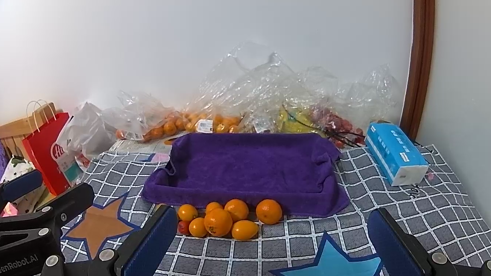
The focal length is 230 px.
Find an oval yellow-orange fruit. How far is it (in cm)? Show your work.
Position in the image: (244, 229)
Endpoints: (231, 230), (258, 230)
Size in pixels = 258 - 231 = 27 px
Physical size ~ 4.1 cm
Depth = focal length * physical size / size in pixels = 230 * 4.1 / 27 = 34.9 cm
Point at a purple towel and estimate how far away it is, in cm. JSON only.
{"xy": [289, 169], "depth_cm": 47.6}
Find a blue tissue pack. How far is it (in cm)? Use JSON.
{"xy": [397, 156], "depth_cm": 40.0}
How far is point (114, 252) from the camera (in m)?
0.063
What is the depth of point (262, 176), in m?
0.456
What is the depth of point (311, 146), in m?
0.520
